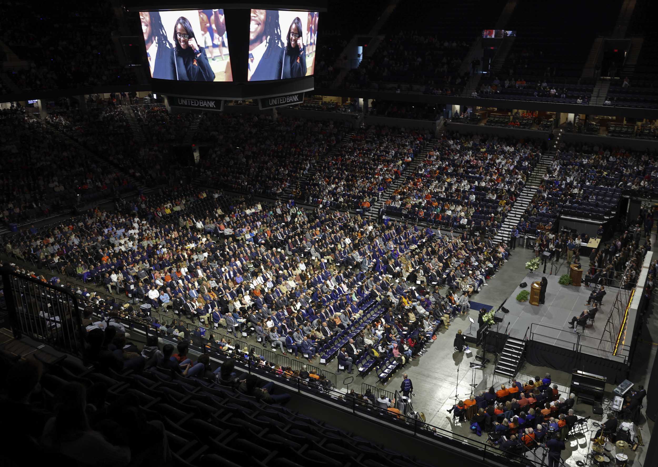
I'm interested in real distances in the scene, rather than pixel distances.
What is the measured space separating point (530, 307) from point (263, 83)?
1774 centimetres

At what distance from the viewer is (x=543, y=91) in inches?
1556

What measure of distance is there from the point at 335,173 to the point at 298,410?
30.6m

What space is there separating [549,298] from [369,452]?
18.4 m

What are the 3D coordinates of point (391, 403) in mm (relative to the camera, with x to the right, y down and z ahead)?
(2041, 5562, 17547)

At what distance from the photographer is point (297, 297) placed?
23406 millimetres

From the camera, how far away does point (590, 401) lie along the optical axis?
59.7 feet

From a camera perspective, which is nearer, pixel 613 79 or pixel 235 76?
pixel 235 76

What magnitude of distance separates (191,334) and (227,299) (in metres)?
4.12

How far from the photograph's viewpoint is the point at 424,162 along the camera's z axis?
130 ft

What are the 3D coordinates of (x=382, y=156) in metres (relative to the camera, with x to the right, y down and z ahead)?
(4.12, -5.98, 41.56)

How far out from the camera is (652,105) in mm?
35406

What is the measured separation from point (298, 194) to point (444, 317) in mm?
19259

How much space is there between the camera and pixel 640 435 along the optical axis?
16.2 m

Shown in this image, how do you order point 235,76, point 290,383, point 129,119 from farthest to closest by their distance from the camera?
point 129,119 → point 235,76 → point 290,383

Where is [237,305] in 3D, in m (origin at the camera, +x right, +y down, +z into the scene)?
(-3.89, 3.08, 22.81)

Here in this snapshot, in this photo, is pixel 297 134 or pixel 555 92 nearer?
pixel 555 92

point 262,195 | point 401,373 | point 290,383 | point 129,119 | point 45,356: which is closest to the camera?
point 45,356

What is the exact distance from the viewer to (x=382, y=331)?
21.0 m

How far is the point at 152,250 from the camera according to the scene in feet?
93.7

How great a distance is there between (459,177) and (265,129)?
2046cm

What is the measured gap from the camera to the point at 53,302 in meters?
10.9

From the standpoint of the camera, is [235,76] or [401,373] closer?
[401,373]
